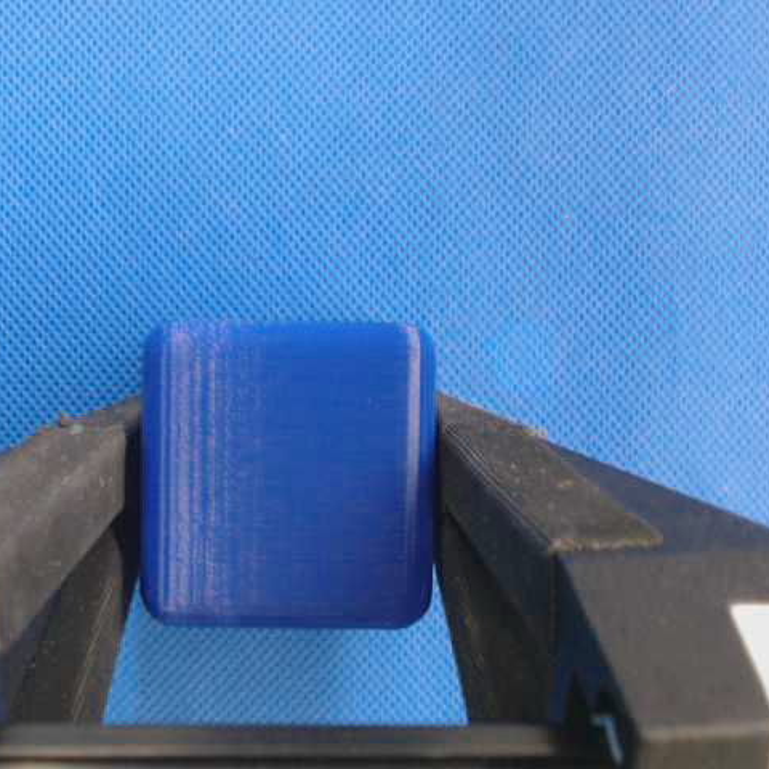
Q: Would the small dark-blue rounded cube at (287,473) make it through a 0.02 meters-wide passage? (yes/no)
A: No
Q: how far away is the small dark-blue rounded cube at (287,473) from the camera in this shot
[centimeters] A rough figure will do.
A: 13 centimeters
